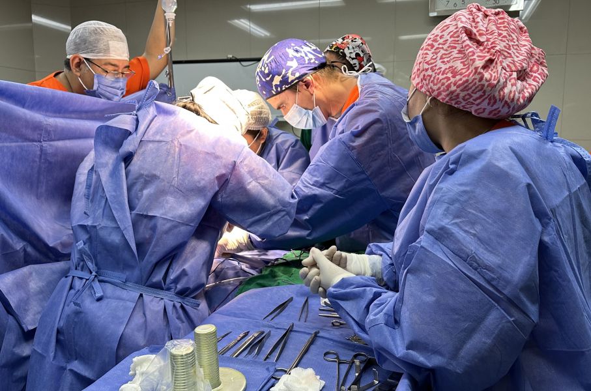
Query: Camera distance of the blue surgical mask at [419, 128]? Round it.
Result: 1.3 metres
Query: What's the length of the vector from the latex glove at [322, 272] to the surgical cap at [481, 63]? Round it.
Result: 0.6 metres
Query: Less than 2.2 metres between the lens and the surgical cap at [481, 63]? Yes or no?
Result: yes
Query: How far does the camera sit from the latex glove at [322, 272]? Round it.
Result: 1.5 metres
